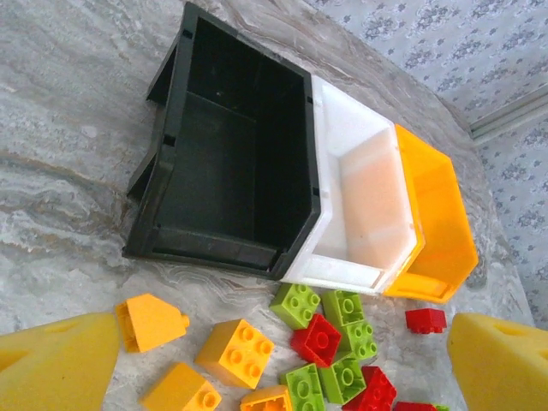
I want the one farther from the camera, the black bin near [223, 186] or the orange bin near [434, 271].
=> The orange bin
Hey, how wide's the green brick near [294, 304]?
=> 3.4cm
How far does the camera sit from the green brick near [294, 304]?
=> 27.9cm
